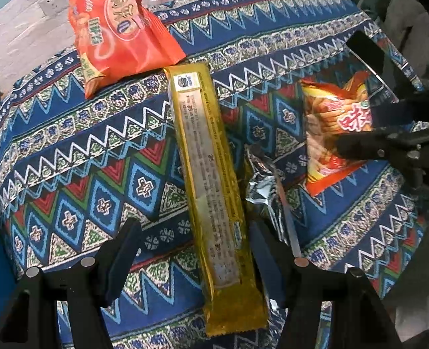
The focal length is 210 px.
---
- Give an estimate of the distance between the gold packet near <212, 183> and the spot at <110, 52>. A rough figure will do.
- 15 cm.
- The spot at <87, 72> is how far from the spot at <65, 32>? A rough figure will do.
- 67 cm.
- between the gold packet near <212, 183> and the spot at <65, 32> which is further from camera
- The spot at <65, 32>.
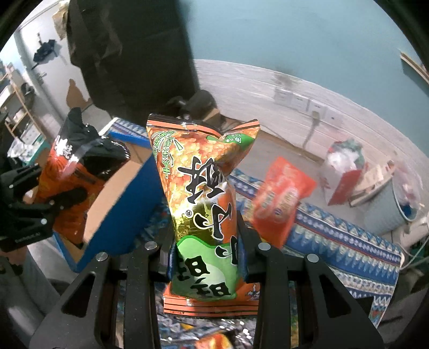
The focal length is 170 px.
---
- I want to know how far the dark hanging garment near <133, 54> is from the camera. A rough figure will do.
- 55 cm.
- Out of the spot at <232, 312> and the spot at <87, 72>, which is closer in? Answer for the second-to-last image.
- The spot at <232, 312>.
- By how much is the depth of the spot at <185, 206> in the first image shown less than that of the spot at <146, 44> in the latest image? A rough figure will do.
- 40 cm.
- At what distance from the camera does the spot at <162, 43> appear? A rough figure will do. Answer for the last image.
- 61 cm.
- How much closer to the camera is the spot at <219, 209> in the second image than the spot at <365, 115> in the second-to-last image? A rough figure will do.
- 3 cm.
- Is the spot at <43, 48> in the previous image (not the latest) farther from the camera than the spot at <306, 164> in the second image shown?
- No.
